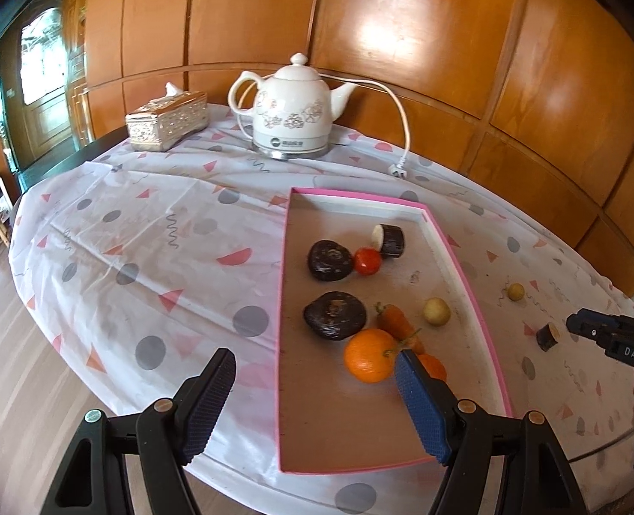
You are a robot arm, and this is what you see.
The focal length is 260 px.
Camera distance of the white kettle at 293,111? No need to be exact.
Roughly 39 cm
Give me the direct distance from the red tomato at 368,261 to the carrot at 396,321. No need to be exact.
Roughly 7 cm
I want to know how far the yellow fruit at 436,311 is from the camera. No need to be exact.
Roughly 23 cm
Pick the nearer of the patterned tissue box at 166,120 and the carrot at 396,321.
The carrot
